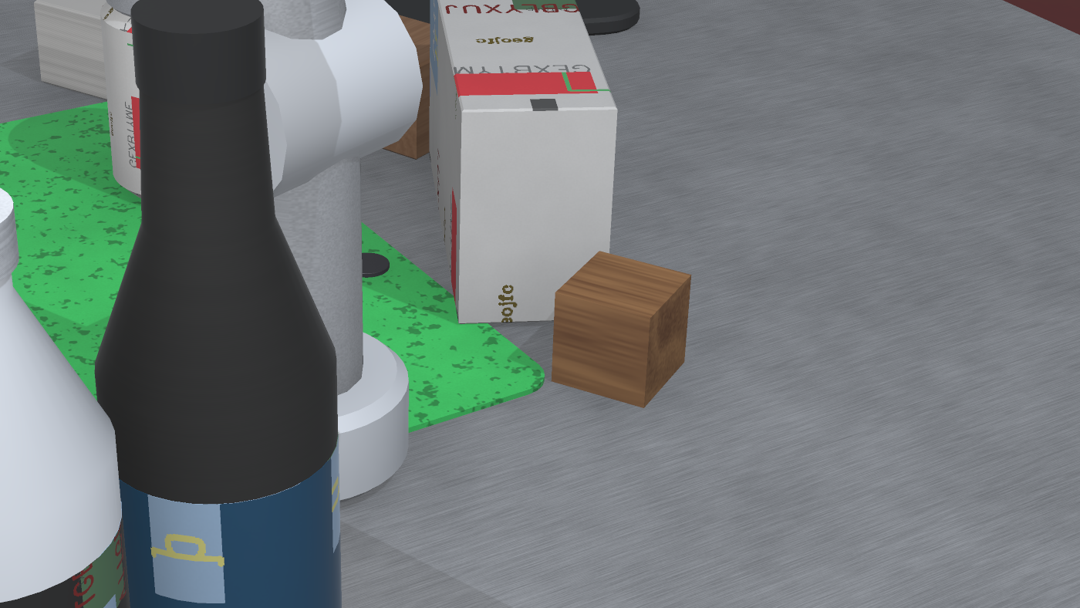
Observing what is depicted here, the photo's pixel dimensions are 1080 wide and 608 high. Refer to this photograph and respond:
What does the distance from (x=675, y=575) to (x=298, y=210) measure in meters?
0.172

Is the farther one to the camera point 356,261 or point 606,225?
point 606,225

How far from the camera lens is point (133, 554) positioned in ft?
1.627

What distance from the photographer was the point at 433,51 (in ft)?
2.885

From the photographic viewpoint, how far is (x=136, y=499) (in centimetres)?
48.5

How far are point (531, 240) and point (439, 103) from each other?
0.358 ft

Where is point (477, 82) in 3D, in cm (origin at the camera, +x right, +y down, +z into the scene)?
(-2.4, -8.6, 76.6)

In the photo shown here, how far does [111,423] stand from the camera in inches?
18.15

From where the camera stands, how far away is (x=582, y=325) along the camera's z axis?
738mm

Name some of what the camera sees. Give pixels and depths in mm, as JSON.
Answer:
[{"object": "box", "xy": [518, 152], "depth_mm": 753}]

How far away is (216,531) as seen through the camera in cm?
48.3

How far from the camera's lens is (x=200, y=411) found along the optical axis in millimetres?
468

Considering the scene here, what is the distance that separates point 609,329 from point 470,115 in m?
0.096

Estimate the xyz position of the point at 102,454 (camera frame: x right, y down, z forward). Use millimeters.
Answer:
(-99, 34, 447)

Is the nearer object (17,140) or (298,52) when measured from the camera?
(298,52)

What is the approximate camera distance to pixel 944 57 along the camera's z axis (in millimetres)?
1062

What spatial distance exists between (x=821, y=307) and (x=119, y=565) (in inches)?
16.37

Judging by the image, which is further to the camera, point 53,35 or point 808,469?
point 53,35
